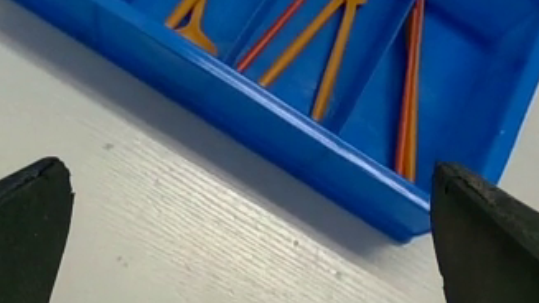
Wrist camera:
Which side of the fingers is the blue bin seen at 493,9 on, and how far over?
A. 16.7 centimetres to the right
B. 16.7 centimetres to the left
A.
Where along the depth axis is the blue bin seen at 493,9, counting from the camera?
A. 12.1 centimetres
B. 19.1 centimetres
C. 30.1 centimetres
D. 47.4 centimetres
D.
